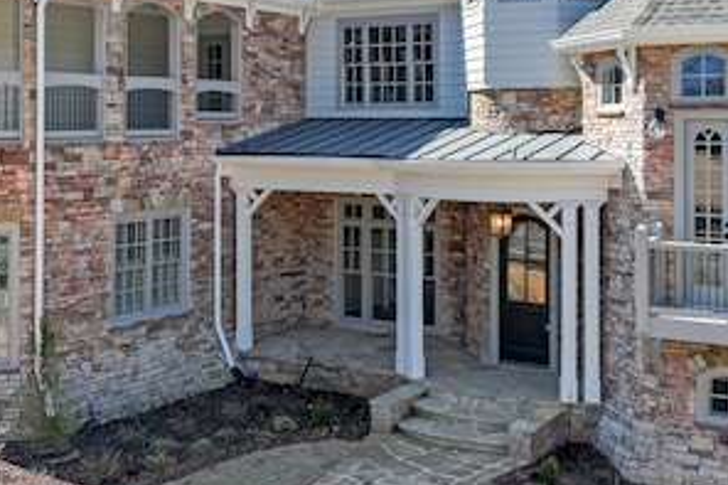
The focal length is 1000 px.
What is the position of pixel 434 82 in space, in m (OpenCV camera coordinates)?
(1.18, -2.71, 16.87)

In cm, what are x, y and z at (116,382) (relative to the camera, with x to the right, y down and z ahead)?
(-349, 197, 1425)

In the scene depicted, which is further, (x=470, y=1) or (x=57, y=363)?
(x=470, y=1)

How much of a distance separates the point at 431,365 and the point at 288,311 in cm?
342

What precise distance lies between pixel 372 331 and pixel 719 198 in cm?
707

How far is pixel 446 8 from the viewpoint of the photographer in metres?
16.6

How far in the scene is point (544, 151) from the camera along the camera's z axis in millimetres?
13324

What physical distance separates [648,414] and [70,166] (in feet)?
26.6

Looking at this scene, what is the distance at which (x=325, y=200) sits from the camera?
17.6 m

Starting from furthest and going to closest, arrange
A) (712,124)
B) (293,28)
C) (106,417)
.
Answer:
1. (293,28)
2. (106,417)
3. (712,124)

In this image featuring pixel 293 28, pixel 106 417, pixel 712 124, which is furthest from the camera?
pixel 293 28

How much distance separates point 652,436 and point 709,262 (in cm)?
226

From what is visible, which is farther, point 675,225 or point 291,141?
point 291,141

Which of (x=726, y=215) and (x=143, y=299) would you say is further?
(x=143, y=299)

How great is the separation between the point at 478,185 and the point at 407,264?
1634 mm

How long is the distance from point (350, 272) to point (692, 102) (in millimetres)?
7480

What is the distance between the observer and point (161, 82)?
48.3 feet

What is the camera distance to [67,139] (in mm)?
13395

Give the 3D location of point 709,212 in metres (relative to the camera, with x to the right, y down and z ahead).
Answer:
(4.09, -0.36, 12.01)

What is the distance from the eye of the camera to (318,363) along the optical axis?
15.5 metres

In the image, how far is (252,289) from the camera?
16.5 m

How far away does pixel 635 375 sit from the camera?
41.2 ft

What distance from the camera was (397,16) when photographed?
17.0 meters
